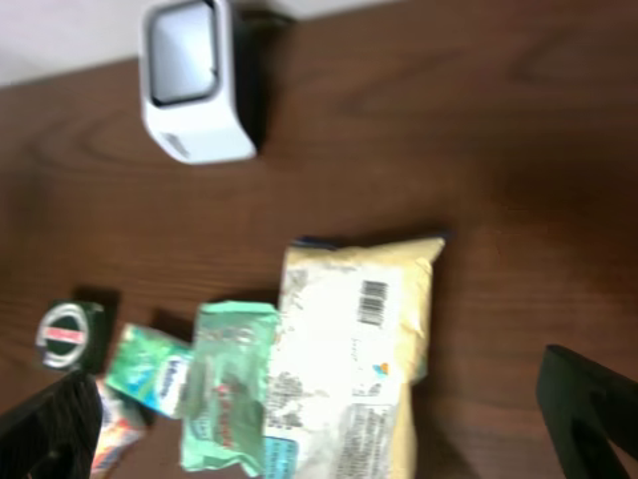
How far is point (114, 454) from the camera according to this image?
331mm

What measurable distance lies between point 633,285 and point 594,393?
0.236 m

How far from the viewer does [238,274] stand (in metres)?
0.358

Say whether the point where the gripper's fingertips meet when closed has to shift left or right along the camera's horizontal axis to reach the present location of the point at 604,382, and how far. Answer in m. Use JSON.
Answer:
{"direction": "right", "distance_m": 0.052}

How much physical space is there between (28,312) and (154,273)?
15.9cm

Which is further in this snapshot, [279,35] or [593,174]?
[279,35]

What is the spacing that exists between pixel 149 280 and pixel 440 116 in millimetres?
286

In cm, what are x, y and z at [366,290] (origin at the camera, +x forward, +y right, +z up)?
(25.5, 2.7, -3.0)

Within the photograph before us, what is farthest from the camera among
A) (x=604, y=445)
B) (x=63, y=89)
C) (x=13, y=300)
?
(x=63, y=89)

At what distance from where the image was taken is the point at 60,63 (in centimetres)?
51.0

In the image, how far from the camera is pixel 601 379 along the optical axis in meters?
0.075

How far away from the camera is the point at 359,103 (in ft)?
1.198

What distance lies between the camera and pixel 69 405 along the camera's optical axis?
77 mm

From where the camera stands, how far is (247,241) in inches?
14.32

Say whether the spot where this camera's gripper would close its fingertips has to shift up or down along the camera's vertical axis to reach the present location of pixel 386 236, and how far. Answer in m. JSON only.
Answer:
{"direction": "up", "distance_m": 0.037}

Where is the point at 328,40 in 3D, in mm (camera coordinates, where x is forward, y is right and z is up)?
(395, 9, 183)

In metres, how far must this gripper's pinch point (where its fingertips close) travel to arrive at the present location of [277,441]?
0.196

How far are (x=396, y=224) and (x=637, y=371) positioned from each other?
16.9 cm

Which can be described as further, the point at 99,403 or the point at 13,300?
the point at 13,300

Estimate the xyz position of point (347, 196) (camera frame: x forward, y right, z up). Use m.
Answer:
(0.345, 0.022, 0.035)

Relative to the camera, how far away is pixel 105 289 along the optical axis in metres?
0.402

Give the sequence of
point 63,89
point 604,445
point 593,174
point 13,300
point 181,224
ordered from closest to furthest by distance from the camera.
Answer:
point 604,445 < point 593,174 < point 181,224 < point 13,300 < point 63,89

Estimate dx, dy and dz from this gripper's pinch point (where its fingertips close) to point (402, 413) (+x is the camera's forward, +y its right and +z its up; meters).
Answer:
(0.140, 0.048, -0.060)

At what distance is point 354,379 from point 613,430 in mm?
200

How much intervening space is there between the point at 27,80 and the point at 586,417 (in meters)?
0.679

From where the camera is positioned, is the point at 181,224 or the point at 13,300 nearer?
the point at 181,224

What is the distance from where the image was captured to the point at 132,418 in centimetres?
32.9
